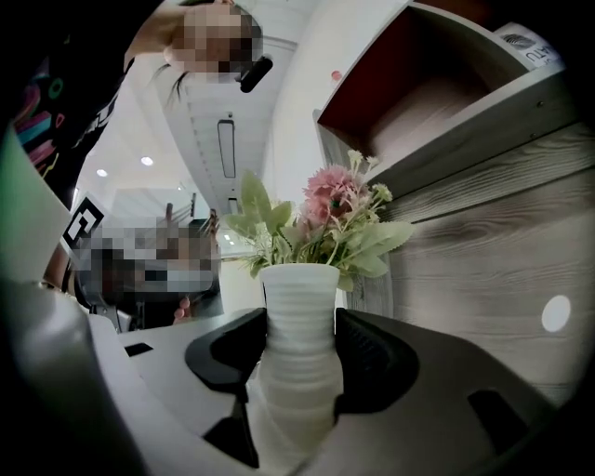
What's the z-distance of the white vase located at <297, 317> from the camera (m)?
0.077 m
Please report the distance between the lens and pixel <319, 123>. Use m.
0.278 m
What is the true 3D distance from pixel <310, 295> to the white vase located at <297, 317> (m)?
0.016 m
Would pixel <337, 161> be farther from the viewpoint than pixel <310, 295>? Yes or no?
Yes
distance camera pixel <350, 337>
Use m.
0.069 m
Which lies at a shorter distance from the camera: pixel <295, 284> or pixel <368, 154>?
Pixel <295, 284>
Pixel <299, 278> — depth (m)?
0.079 m
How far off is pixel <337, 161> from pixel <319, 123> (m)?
0.105 m
